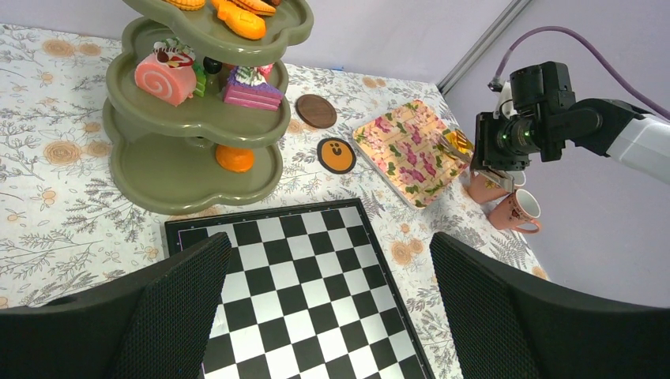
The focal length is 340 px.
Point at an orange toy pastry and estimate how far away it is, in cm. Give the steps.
Location: (233, 158)
Endpoints: (215, 156), (253, 162)
Span in the image = √((253 − 215)² + (162 − 156)²) = 38 px
Actual span ≈ 5.8 cm
Distance = focal length × actual span / span in the image = 340 × 5.8 / 38 = 51.9 cm
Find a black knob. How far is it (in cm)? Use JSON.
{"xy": [215, 69], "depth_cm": 42.6}
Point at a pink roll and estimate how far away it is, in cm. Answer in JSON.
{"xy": [168, 82], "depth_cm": 37.8}
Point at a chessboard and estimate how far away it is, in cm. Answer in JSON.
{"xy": [313, 321], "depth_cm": 45.3}
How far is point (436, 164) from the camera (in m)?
0.777
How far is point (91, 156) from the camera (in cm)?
46.1
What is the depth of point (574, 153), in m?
0.753
